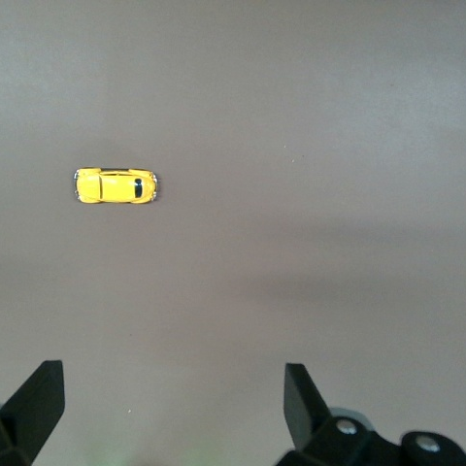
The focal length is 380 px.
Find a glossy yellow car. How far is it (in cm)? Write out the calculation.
Location: (97, 184)
Endpoints: (75, 185), (157, 185)
Size in the image = 157 − 75 = 82 px
True size ≈ 11.0 cm
Distance from the camera = focal length × true size ÷ size in the image = 380 × 11.0 ÷ 82 = 51.0 cm
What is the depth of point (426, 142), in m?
0.528
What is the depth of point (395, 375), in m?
0.613
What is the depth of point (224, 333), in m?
0.587
